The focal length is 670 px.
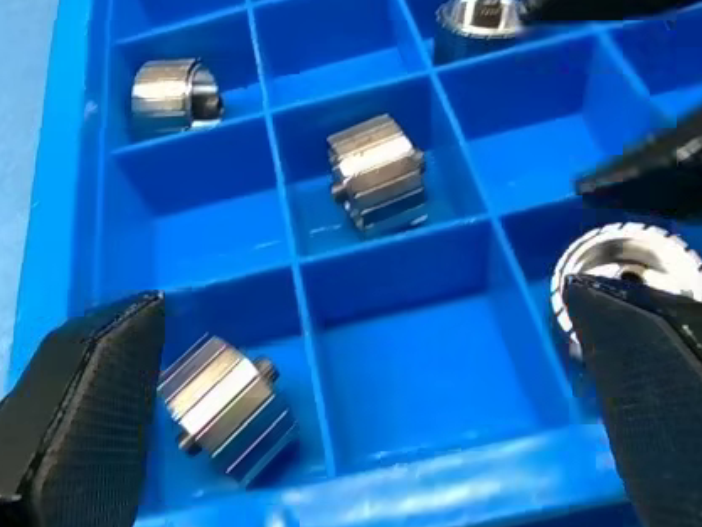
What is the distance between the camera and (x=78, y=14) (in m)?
0.205

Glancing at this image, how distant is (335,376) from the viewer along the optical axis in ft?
0.609

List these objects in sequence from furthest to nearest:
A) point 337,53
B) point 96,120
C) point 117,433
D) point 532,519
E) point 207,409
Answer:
point 337,53, point 96,120, point 207,409, point 532,519, point 117,433

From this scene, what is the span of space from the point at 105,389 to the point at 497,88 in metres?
0.166

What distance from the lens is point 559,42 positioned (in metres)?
0.199

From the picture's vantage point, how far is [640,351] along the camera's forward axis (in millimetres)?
88

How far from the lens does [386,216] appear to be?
0.198 meters

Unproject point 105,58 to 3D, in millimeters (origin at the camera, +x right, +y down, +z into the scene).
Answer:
(-81, -68, 210)

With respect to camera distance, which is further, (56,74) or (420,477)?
(56,74)

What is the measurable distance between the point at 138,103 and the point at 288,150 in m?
0.055

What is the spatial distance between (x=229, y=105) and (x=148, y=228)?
0.062 metres

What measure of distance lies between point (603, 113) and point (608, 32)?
24mm

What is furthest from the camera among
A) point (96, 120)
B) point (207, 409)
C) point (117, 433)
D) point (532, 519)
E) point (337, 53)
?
point (337, 53)

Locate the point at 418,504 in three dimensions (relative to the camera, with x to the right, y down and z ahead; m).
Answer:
(0.012, 0.042, 0.120)

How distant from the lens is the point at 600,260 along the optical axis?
0.175 meters

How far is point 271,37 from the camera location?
239 millimetres

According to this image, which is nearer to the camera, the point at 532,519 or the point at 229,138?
the point at 532,519

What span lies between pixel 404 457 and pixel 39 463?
0.122 metres

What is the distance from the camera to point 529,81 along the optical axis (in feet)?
0.685

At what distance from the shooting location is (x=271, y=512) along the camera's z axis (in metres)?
0.122

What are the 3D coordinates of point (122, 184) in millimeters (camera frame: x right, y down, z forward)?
(-70, -24, 198)

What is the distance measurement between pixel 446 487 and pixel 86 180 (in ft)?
0.388
